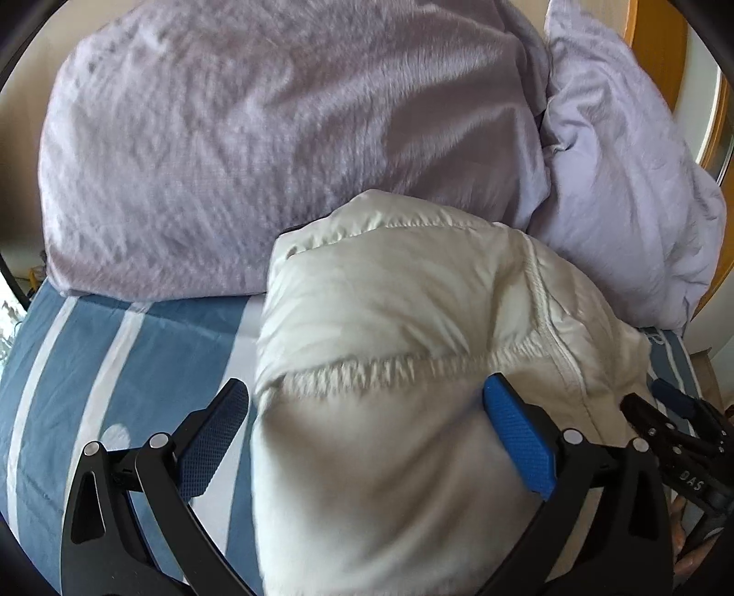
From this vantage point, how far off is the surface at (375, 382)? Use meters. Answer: Its depth is about 0.095m.
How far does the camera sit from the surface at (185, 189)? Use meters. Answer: The surface at (185, 189) sits about 0.172m away.
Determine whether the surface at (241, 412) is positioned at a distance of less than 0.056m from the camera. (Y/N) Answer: N
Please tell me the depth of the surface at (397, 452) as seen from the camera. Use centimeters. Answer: The surface at (397, 452) sits about 8.1cm away.
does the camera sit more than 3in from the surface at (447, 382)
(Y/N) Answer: Y
